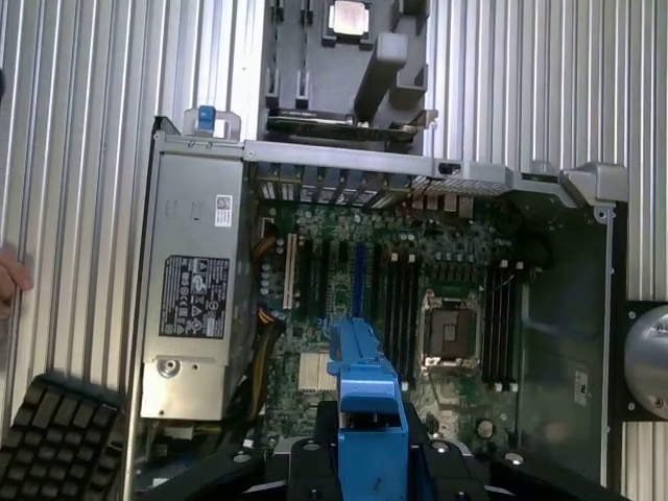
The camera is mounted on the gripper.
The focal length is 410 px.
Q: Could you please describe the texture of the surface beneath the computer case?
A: It is a silvery metallic surface with long parallel ridges and grooves.
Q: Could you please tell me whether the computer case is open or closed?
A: It is open.
Q: Please tell me whether the spot at (x=609, y=279) or the spot near (x=366, y=386) is farther from the camera. Use a full sentence.
A: Of the spot at (x=609, y=279) and the spot near (x=366, y=386), the one sitting further away is the spot at (x=609, y=279).
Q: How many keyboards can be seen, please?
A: One keyboard.
Q: How far is the spot at (x=593, y=38) beyond the spot at (x=555, y=321) as seen from the camera? Use a full sentence.
A: How much farther the spot at (x=593, y=38) is than the spot at (x=555, y=321) from the camera: 0.125 meters.
